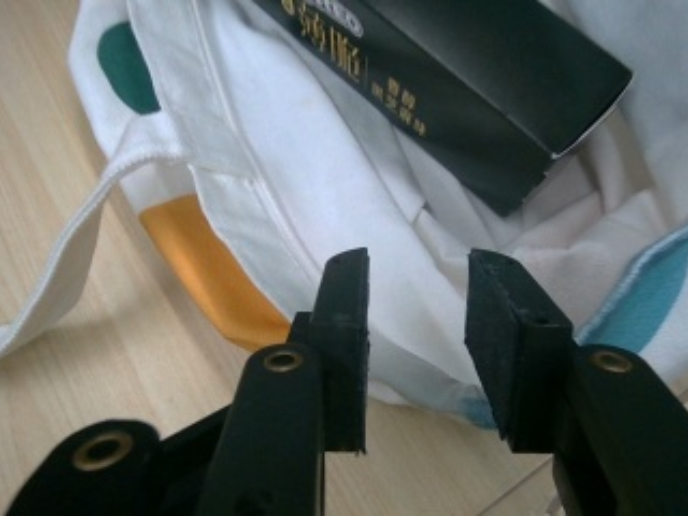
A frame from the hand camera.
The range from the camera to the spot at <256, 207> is 159 millimeters.
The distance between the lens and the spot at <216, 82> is 185 millimeters.
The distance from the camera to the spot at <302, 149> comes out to 185 millimeters.
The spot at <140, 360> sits 182 millimeters from the camera.
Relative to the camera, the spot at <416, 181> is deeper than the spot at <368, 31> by 28 millimeters.
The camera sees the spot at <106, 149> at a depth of 185 millimeters.
